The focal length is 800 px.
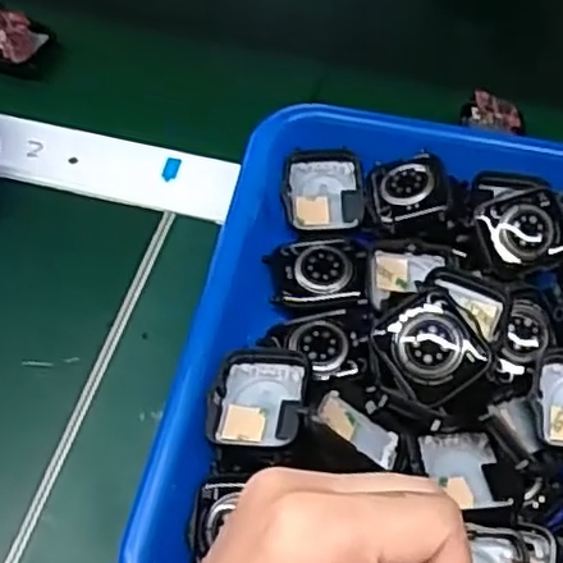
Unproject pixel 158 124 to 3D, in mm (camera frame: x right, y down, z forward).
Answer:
(-260, -334, 1782)

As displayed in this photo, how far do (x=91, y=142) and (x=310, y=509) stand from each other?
310 millimetres

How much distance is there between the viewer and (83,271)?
493mm

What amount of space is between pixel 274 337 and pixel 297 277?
0.03 metres

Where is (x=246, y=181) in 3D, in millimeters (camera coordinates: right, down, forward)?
(-15, -44, 364)

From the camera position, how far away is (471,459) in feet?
0.97

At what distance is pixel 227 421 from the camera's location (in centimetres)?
30.2

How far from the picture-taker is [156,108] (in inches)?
69.19

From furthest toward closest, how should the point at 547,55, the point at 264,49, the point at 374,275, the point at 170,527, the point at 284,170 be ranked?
the point at 264,49 → the point at 547,55 → the point at 284,170 → the point at 374,275 → the point at 170,527

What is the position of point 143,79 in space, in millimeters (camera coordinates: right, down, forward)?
(-279, -414, 1722)

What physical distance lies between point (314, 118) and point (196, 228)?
0.265ft

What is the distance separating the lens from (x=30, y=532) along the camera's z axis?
31.7 centimetres

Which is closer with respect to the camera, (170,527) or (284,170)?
(170,527)

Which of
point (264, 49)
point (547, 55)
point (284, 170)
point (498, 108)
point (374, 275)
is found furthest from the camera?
point (264, 49)

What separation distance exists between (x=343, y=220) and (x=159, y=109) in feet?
4.76

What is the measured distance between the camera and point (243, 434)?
29.9cm

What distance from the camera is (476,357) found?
0.29 meters

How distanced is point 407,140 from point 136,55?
141.3 centimetres

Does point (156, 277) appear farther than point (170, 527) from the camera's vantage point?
Yes

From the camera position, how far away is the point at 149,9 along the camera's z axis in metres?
1.66

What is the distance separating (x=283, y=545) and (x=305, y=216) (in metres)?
0.20

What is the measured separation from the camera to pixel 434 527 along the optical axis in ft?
0.68
